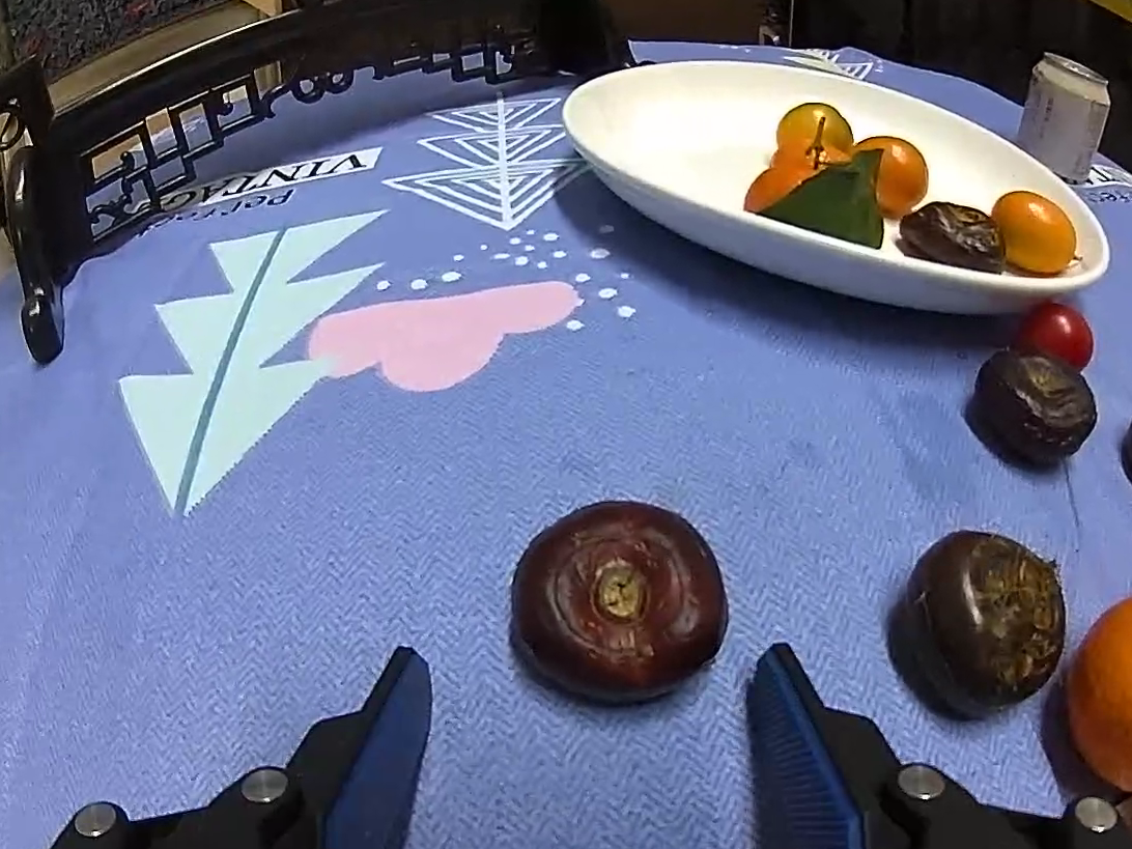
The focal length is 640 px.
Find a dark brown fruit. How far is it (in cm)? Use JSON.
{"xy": [619, 594], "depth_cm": 11.5}
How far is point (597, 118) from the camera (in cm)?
25.4
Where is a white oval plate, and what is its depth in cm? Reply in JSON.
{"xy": [677, 140], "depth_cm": 28.0}
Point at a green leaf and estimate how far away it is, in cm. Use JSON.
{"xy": [832, 200], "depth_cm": 16.5}
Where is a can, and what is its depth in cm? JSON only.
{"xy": [1069, 103], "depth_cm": 28.7}
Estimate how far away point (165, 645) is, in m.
0.124
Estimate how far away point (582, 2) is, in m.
0.320
